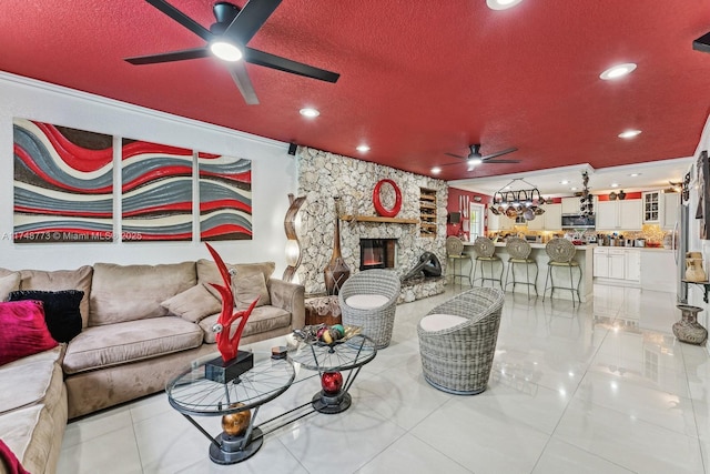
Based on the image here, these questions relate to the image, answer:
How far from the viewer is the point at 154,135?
10.7 ft

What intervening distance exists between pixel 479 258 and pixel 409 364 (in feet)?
15.0

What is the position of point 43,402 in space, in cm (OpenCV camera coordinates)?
(-150, 80, 152)

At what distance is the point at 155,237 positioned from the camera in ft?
10.6

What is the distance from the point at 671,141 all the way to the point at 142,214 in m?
6.44

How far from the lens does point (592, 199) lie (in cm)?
870

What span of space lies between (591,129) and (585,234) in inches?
259

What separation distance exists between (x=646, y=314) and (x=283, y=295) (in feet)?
18.3

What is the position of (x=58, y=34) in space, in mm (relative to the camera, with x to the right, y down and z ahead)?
(-1863, -1267, 1974)

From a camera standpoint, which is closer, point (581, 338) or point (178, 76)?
point (178, 76)

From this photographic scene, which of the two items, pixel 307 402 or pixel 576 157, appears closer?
pixel 307 402

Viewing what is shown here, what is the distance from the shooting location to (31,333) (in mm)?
2014

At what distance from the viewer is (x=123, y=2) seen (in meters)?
1.69

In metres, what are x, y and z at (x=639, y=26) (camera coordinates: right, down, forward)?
(1.66, -1.23, 1.83)

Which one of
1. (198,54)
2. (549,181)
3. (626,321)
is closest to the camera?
(198,54)

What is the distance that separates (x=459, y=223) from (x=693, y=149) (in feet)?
14.2

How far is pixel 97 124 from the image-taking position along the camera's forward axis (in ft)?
9.59

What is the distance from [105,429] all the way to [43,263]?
1614 millimetres

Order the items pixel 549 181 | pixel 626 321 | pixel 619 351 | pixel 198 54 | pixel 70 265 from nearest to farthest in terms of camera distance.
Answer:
pixel 198 54
pixel 70 265
pixel 619 351
pixel 626 321
pixel 549 181

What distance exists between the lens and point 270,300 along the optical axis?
11.4 ft

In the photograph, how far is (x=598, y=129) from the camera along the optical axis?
11.9 ft

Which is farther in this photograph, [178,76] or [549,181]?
[549,181]

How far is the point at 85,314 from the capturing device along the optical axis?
2545mm
